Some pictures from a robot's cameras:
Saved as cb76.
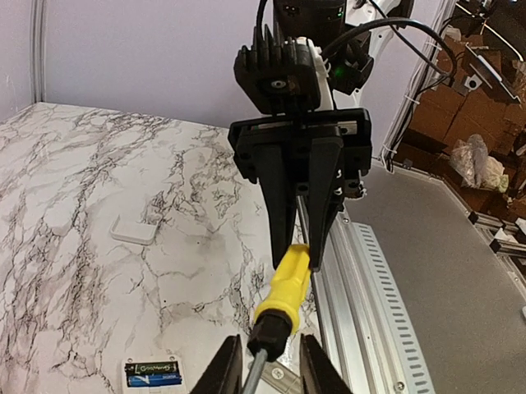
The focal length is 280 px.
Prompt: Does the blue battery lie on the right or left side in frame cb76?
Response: Left.

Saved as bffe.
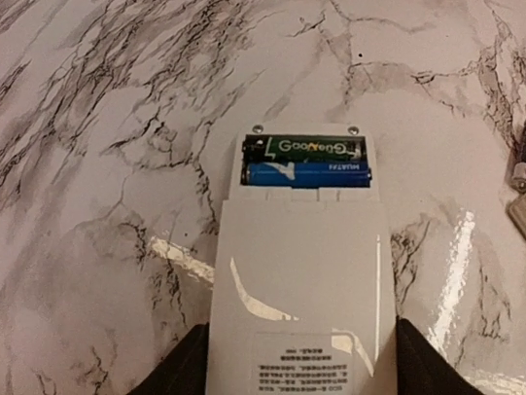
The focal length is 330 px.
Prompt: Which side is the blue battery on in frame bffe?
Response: Right.

